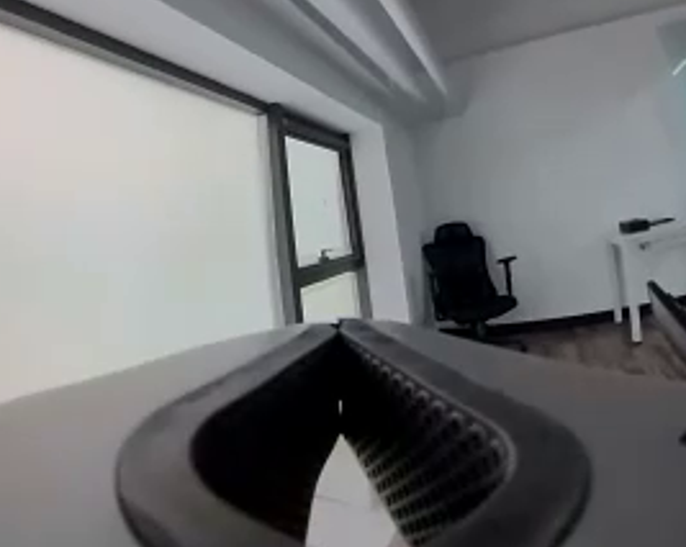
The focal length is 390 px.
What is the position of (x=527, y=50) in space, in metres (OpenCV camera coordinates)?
(1.683, -1.855, 2.831)

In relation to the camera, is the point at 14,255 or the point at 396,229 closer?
the point at 14,255

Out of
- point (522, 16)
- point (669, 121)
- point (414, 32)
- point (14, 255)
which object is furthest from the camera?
point (522, 16)

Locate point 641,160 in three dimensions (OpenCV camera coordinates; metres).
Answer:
(2.429, -0.740, 2.639)

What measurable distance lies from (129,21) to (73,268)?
742 millimetres

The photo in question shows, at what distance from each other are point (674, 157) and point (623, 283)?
109.8 cm

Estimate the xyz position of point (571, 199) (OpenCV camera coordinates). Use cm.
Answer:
(187.7, -50.8, 292.1)

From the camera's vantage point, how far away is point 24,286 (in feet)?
2.818

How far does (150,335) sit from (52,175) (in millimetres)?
588

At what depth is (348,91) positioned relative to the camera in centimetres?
202.1

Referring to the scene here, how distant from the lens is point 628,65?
251.1cm

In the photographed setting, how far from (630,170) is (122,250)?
345.7cm

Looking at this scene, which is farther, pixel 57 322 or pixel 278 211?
pixel 278 211

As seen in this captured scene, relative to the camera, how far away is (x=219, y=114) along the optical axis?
1547mm

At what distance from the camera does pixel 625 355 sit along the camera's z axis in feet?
7.976

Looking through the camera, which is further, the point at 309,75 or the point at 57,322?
the point at 309,75

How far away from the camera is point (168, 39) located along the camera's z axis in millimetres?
1021

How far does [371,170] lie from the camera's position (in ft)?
8.466

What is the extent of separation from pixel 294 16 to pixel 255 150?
67.2 centimetres

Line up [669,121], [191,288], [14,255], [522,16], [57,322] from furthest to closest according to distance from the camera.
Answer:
[522,16] > [669,121] > [191,288] > [57,322] > [14,255]

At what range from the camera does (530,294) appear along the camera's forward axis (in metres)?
3.192

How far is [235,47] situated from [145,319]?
0.967 metres

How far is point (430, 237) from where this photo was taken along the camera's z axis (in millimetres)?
3428
